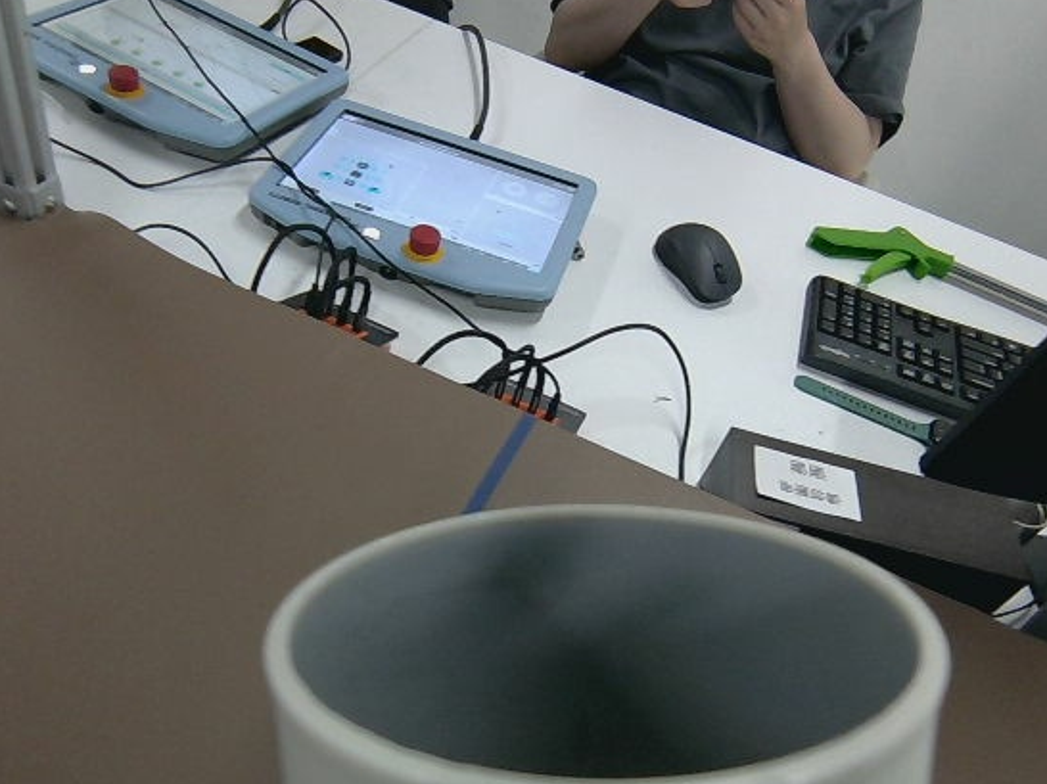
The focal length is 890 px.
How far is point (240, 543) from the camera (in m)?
0.489
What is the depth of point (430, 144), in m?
0.921
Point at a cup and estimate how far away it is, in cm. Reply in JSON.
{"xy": [543, 706], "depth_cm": 15.8}
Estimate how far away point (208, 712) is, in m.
0.427
